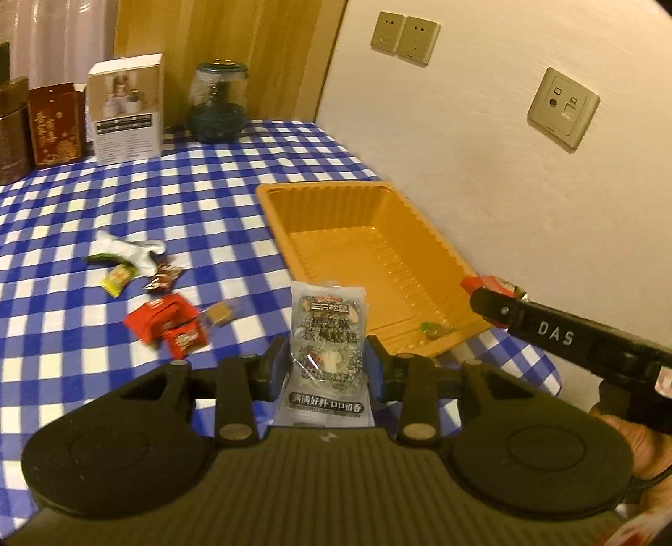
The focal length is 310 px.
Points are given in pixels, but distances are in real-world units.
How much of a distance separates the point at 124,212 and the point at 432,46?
0.57 metres

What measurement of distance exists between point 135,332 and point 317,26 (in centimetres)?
72.5

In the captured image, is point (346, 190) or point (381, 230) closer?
point (346, 190)

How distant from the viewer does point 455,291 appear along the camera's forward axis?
36.1 cm

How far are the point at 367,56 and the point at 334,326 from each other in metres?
0.64

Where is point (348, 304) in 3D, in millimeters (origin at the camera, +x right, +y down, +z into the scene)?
(12, 21, 162)

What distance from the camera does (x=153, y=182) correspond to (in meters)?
0.45

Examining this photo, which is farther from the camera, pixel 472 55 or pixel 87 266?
pixel 472 55

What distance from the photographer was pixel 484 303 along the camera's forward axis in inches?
7.50

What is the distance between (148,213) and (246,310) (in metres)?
0.22

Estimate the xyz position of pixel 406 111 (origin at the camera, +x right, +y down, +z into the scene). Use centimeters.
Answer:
(14.9, -28.6, 51.9)

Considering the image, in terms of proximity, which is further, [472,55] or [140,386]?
[472,55]

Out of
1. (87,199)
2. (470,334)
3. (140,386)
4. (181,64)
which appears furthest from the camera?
(181,64)

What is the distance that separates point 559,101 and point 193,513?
474 mm

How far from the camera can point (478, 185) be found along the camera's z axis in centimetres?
43.3

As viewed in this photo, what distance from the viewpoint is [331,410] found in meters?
0.13

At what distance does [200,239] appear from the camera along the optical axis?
0.38m

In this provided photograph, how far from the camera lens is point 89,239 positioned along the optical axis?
33.3 centimetres

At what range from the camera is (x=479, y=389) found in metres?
0.07

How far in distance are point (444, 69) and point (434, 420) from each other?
21.24 inches

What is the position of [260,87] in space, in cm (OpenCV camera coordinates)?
(-15.6, -41.9, 64.2)

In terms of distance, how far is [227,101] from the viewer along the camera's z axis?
526 mm

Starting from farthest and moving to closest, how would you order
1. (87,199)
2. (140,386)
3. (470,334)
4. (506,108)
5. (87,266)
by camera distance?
(87,199)
(506,108)
(87,266)
(470,334)
(140,386)
